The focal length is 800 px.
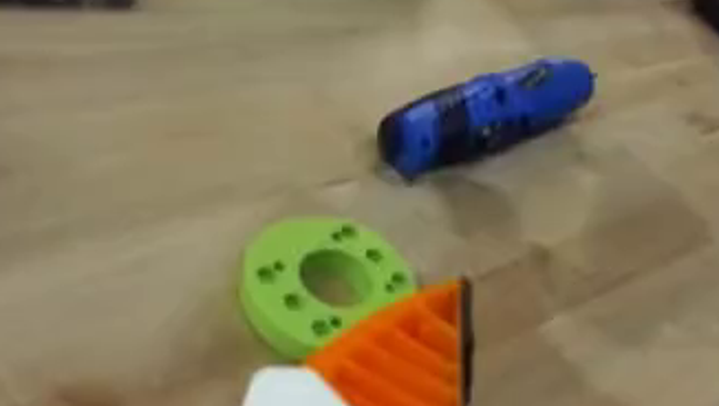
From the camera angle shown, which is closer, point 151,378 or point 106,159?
point 151,378

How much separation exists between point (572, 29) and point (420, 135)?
319 mm

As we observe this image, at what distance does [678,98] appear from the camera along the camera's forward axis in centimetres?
71.5

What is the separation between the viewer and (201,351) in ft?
1.227

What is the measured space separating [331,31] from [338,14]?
0.028 metres

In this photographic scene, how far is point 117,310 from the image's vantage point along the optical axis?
1.239ft

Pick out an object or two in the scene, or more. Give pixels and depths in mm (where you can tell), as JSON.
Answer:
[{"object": "blue-handled screwdriver", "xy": [488, 113], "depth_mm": 523}, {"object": "lime-green ring", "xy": [329, 285]}]

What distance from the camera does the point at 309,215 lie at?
1.511 ft

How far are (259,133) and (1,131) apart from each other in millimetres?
135

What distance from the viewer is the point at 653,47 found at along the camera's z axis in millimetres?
772

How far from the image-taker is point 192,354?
0.372 m

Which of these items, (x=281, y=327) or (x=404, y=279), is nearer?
(x=281, y=327)

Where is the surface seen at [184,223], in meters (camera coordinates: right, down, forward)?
(-0.089, 0.012, 0.427)

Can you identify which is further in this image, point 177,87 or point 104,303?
point 177,87

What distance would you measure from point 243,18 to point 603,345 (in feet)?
1.084

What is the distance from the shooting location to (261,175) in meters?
0.472

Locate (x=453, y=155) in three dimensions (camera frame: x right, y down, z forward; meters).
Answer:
(0.060, -0.030, 0.515)

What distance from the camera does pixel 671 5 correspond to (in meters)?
0.867
